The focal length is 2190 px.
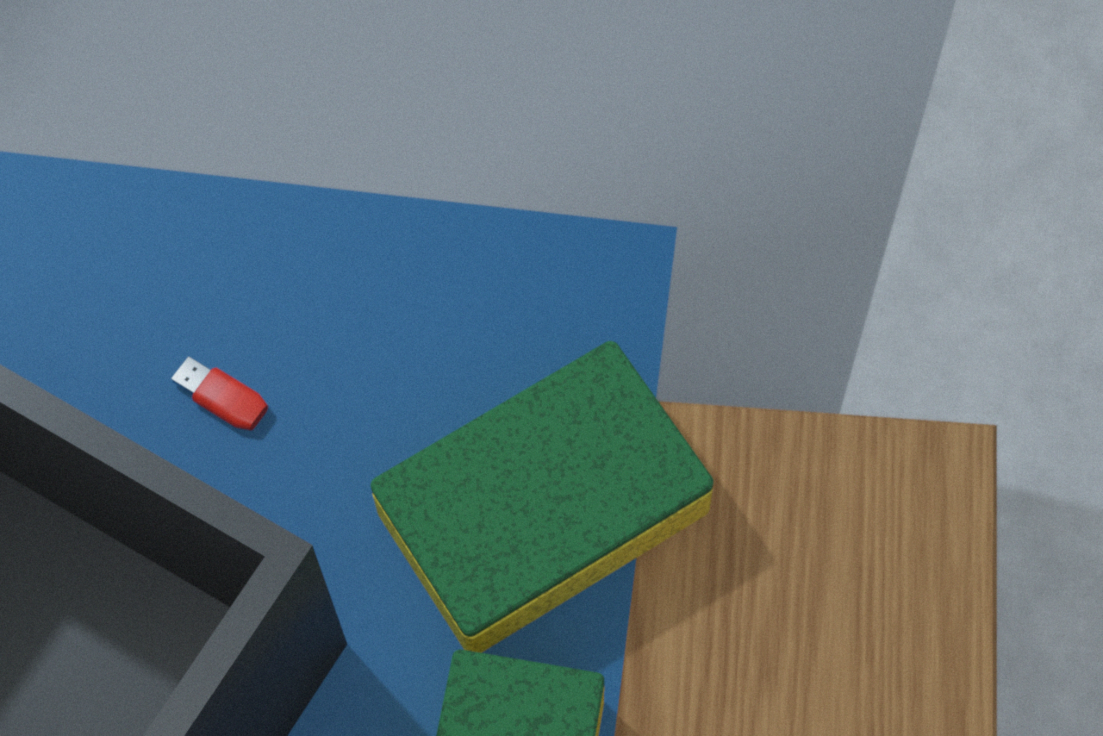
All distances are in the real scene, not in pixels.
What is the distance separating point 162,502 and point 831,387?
1001 mm

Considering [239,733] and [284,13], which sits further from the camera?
[284,13]

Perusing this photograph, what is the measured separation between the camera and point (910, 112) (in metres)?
1.309

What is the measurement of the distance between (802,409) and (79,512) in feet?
3.153

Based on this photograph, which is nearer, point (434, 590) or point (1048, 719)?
point (434, 590)

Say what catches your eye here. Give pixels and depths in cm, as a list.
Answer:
- plug [221, 395]: 89.0 cm

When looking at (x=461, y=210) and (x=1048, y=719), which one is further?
(x=1048, y=719)

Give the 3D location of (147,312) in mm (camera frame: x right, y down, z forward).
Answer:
(-169, -23, 914)

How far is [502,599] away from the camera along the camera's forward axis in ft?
2.714

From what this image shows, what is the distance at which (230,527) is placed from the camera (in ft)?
2.456

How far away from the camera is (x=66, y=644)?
854mm

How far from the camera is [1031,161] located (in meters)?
1.965

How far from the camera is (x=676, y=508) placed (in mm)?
842

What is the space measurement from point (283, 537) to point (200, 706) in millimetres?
64

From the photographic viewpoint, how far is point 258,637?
0.741 metres

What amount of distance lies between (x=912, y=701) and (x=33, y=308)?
0.395 metres

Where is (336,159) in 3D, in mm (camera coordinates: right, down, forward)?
(-140, -135, 1423)

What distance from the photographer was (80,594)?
86.2cm
